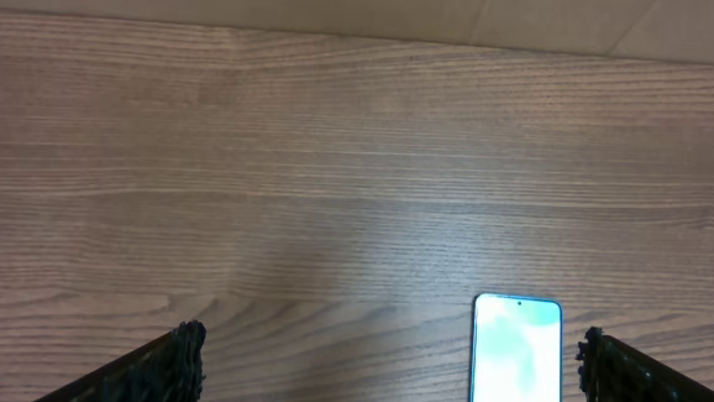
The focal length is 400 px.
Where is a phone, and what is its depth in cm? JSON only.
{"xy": [516, 332], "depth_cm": 33.6}
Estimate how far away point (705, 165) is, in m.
0.39
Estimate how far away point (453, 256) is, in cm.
35.5
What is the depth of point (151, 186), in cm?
34.9
